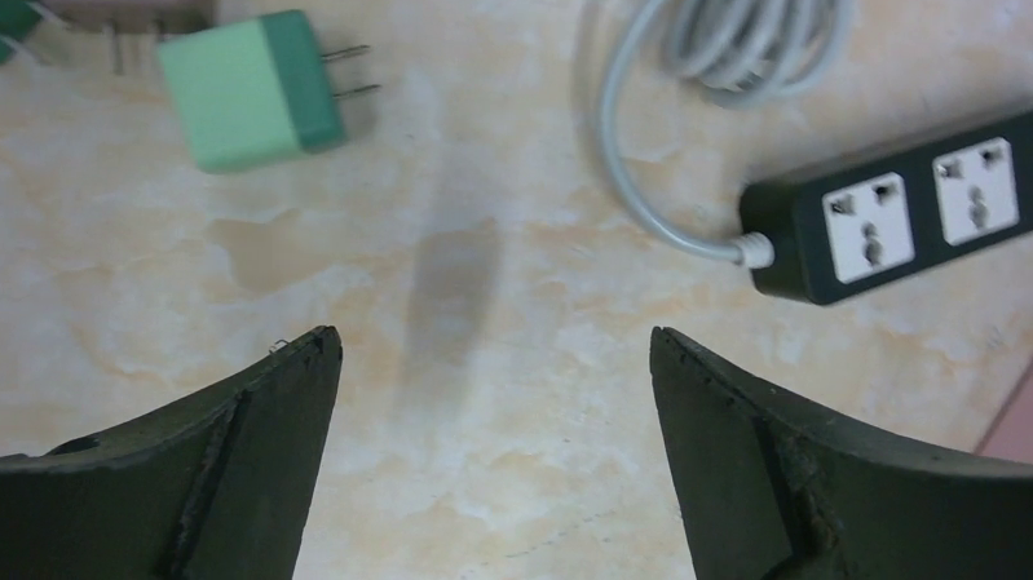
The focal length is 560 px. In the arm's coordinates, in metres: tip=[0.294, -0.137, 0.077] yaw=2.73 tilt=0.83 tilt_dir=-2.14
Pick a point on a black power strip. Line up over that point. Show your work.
Black power strip: at (870, 217)
Spot straight below the gripper: (463, 312)
Gap right in the image ~ 0.148 m
Gap up in the image ~ 0.037 m
Image right, in the arm's axes = (cos(yaw), sin(yaw)) = (cos(2.73), sin(2.73)) = (-0.916, 0.400)
Image up, in the arm's axes = (-sin(yaw), cos(yaw)) = (-0.400, -0.916)
Move = gap right * image right + gap up * image up = 0.148 * (-0.916, 0.400) + 0.037 * (-0.400, -0.916) = (-0.150, 0.025) m
Target = tip + move = (0.294, -0.137) + (-0.150, 0.025) = (0.144, -0.112) m
Distance to move = sqrt((-0.150)**2 + 0.025**2) = 0.152 m
Lined up to begin with (within 0.02 m)? 0.152 >= 0.02, so no
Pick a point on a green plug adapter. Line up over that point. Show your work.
Green plug adapter: at (246, 79)
Spot straight below the gripper: (463, 312)
Gap right in the image ~ -0.070 m
Gap up in the image ~ 0.075 m
Image right, in the arm's axes = (cos(yaw), sin(yaw)) = (cos(2.73), sin(2.73)) = (-0.916, 0.400)
Image up, in the arm's axes = (-sin(yaw), cos(yaw)) = (-0.400, -0.916)
Move = gap right * image right + gap up * image up = -0.070 * (-0.916, 0.400) + 0.075 * (-0.400, -0.916) = (0.034, -0.097) m
Target = tip + move = (0.294, -0.137) + (0.034, -0.097) = (0.328, -0.234) m
Distance to move = sqrt(0.034**2 + (-0.097)**2) = 0.103 m
Lined up to begin with (within 0.02 m)? 0.103 >= 0.02, so no
